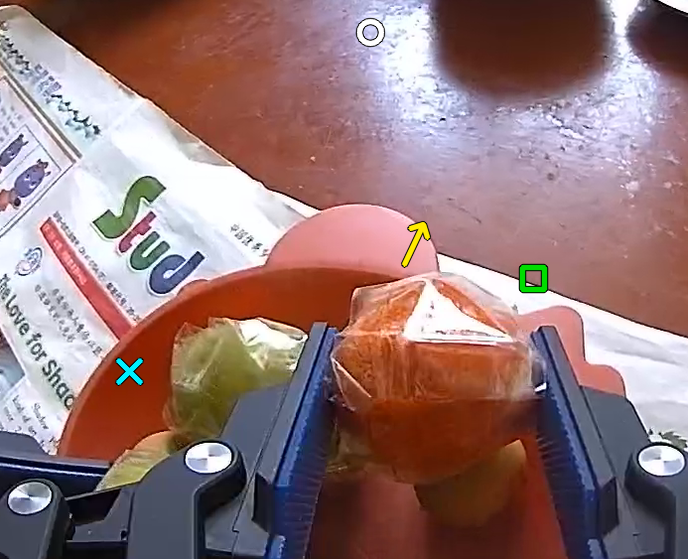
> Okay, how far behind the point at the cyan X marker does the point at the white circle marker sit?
11.0 cm farther.
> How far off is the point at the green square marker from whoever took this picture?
The camera is 17.9 cm from the point at the green square marker.
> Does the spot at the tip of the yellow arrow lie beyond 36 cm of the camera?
No
